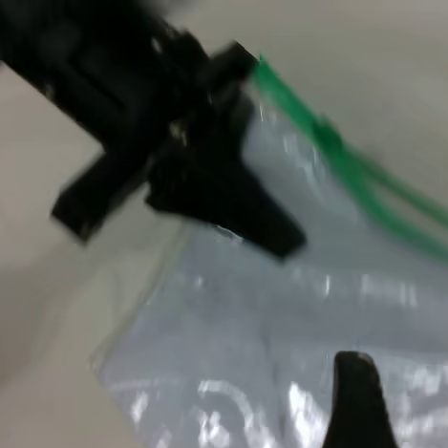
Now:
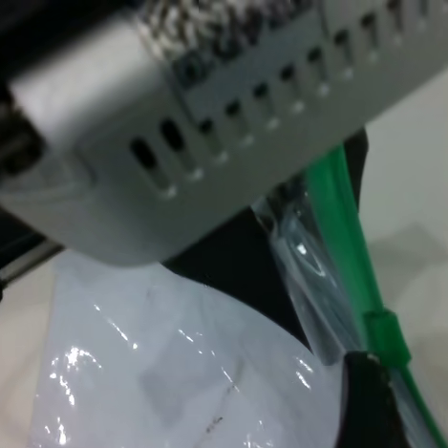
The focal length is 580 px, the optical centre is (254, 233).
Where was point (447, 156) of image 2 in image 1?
[371, 140]
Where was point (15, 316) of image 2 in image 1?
[105, 333]
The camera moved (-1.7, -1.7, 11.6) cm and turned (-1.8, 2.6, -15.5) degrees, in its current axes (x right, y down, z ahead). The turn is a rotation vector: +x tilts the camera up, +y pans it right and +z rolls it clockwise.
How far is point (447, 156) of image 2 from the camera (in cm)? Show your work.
Same point in image 1: (371, 140)
Lens distortion: small
Without the rotation = (371, 140) rotated by (1.8, -2.6, 15.5) degrees = (367, 153)
Shift in x = 367 - 447 = -80 px
Pixels from centre = 367 - 254 = 113 px
Depth = (focal length * move right - pixels from centre * move ahead) / shift = (580 * (-1.7) - 113 * 11.6) / (-80) = (-986 - 1310.8) / (-80) = -2296.8 / (-80) = 28.7 cm
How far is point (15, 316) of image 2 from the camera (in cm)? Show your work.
Same point in image 1: (105, 333)
Lens distortion: small
Without the rotation = (105, 333) rotated by (1.8, -2.6, 15.5) degrees = (58, 268)
Shift in y = 268 - 316 = -48 px
Pixels from centre = 268 - 233 = 35 px
Depth = (focal length * move down - pixels from centre * move ahead) / shift = (580 * (-1.7) - 35 * 11.6) / (-48) = (-986 - 406) / (-48) = -1392 / (-48) = 29.0 cm
